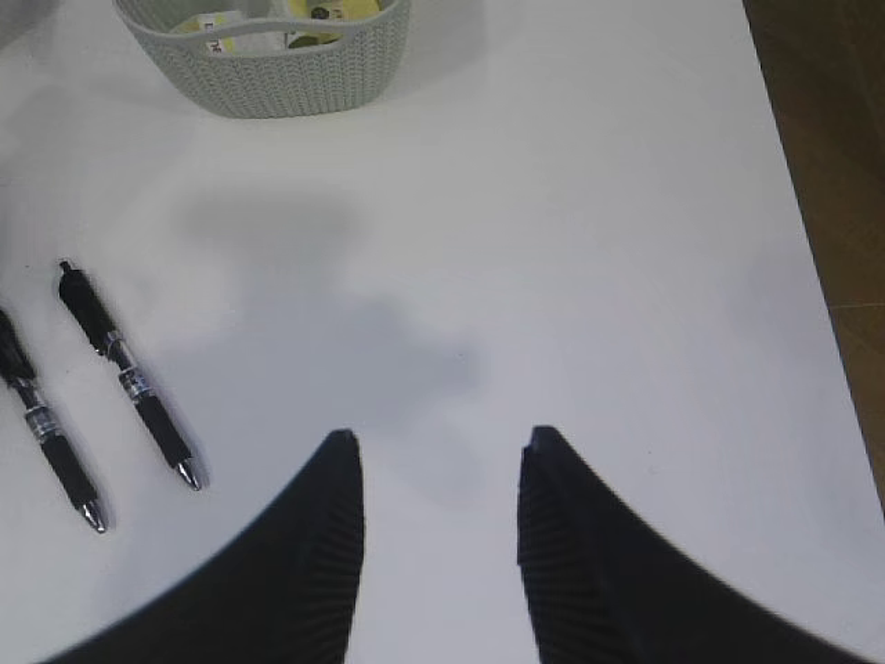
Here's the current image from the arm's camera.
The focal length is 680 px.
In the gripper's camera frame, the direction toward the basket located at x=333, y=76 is up.
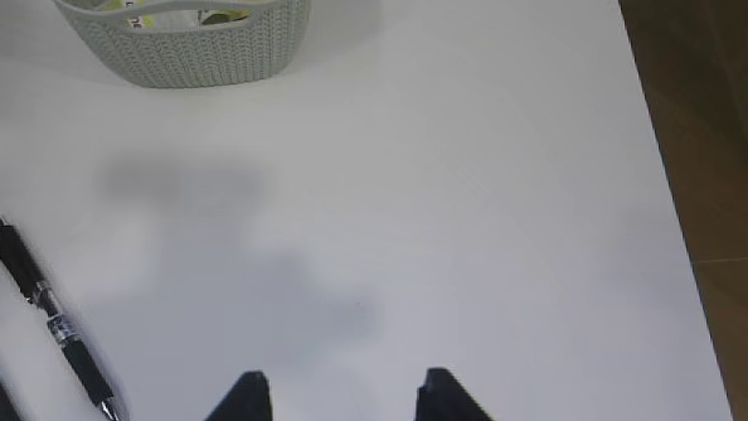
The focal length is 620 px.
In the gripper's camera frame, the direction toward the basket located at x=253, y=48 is up.
